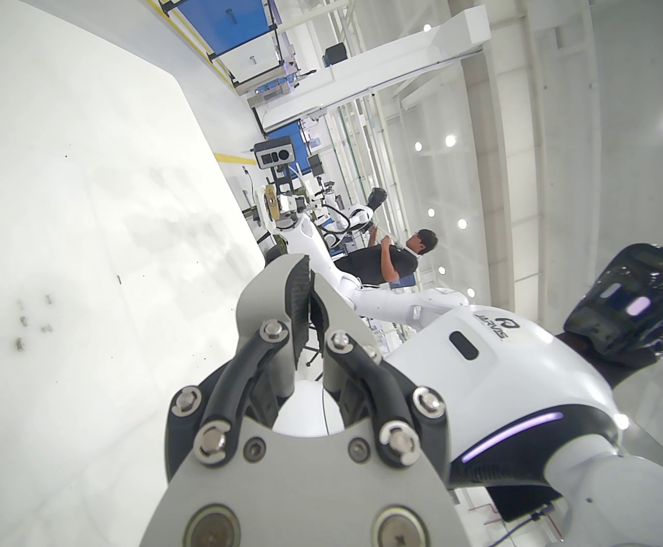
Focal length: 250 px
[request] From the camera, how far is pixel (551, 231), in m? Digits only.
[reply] 3.156
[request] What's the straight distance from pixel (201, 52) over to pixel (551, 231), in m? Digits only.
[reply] 5.370
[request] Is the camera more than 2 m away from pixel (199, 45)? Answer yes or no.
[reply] Yes.
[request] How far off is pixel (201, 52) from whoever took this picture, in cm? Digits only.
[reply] 321.0
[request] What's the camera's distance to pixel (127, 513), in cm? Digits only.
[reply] 19.8
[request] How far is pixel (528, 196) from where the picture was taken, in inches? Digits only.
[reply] 127.6
